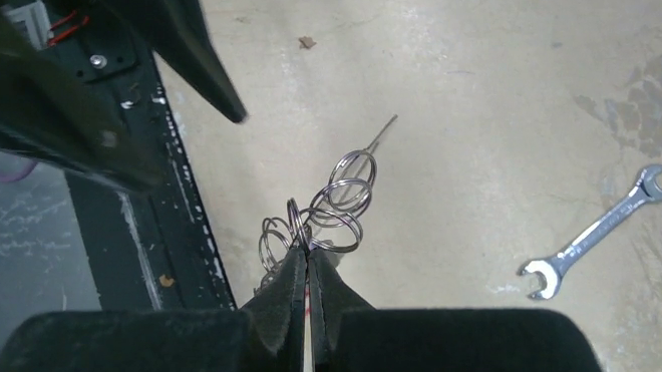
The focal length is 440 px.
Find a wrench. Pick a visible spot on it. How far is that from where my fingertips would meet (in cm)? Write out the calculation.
Where the fingertips would meet: at (308, 242), depth ≈ 14.8 cm
Wrench: at (549, 267), depth ≈ 38.6 cm
Forward = object depth - fingertip depth = 38.6 - 14.8 = 23.8 cm
Right of the fingertips ≈ 21.2 cm
Down from the fingertips ≈ 6.5 cm
Distance = √(forward² + right² + down²) = √(23.8² + 21.2² + 6.5²) = 32.5 cm
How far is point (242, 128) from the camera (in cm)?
41.2
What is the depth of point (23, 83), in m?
0.122
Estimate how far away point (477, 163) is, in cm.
40.3
